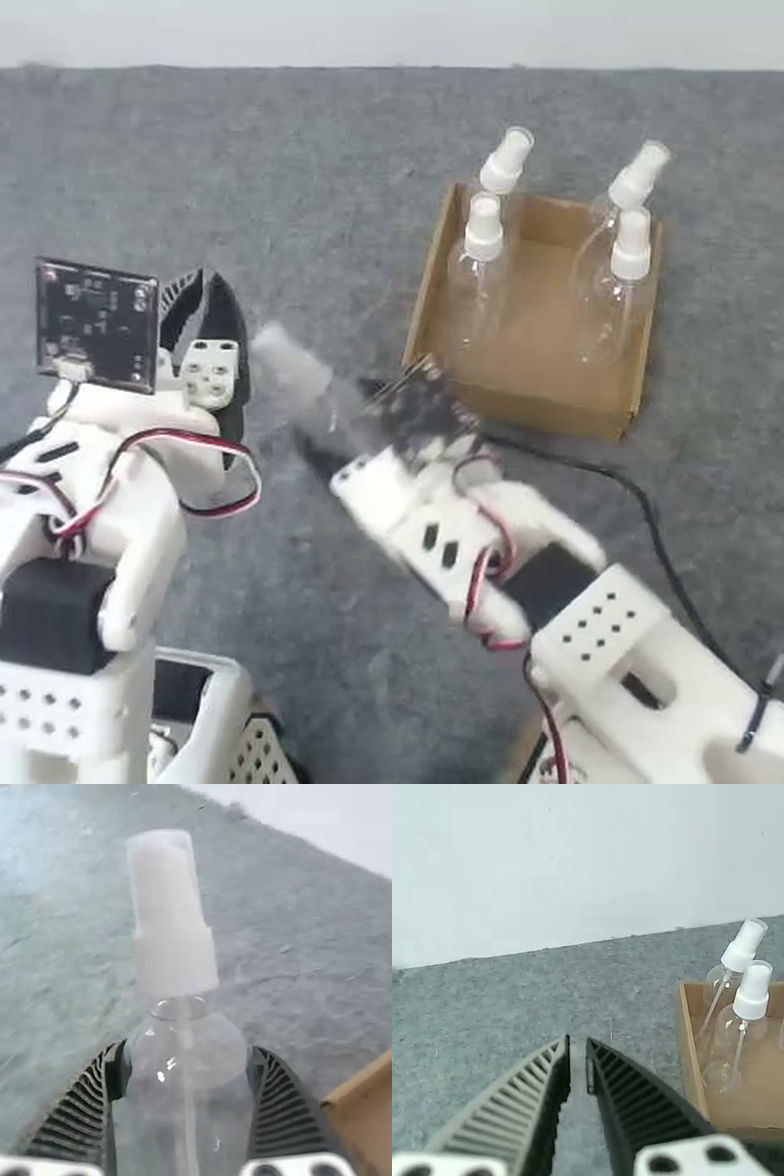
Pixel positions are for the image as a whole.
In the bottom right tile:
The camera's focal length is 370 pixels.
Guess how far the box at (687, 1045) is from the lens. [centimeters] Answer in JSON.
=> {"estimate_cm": 32.7}
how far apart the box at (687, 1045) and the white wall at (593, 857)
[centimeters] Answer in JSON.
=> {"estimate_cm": 25.4}
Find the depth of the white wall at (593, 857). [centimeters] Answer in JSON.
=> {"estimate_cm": 44.8}
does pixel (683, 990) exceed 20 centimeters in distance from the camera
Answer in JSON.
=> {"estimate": true}
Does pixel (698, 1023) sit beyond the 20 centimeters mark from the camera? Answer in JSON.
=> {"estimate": true}
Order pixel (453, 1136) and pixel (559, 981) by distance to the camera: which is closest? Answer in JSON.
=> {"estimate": "pixel (453, 1136)"}
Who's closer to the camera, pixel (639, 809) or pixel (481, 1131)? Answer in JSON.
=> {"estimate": "pixel (481, 1131)"}
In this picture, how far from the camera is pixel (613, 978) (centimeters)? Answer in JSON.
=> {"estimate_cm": 46.7}
